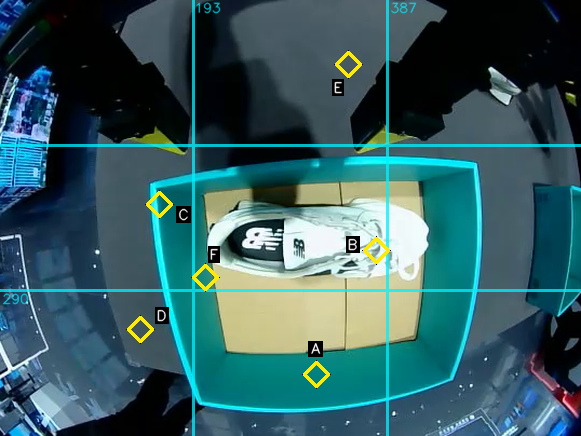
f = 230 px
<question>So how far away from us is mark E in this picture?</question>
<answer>Roughly 33.3 cm.</answer>
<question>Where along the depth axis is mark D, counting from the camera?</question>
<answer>Roughly 36.9 cm.</answer>
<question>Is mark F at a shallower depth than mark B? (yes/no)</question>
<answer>No.</answer>
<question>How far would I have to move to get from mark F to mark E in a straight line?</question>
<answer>Roughly 43.5 cm.</answer>
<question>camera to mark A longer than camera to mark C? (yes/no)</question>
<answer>Yes.</answer>
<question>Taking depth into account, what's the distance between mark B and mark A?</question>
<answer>Roughly 20.7 cm.</answer>
